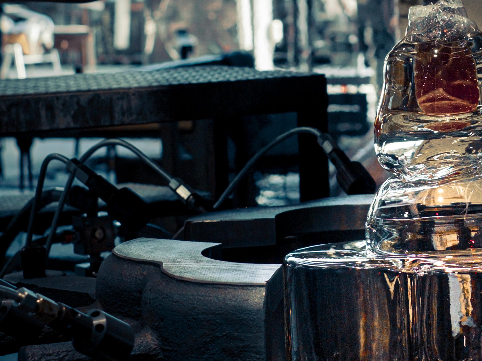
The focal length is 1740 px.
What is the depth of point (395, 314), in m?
1.988
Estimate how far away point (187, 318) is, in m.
1.939
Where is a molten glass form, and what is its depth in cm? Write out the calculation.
Position in the image: (447, 142)
Endpoints: (437, 3), (454, 250)
Span in the image = sqrt((454 - 437)^2 + (250 - 3)^2) = 248 px
Actual span ≈ 30.4 cm
Distance = focal length * actual span / span in the image = 1740 * 30.4 / 248 = 213.3 cm
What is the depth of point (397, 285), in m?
1.980
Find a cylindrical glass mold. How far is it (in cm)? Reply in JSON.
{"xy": [445, 358], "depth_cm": 196.1}
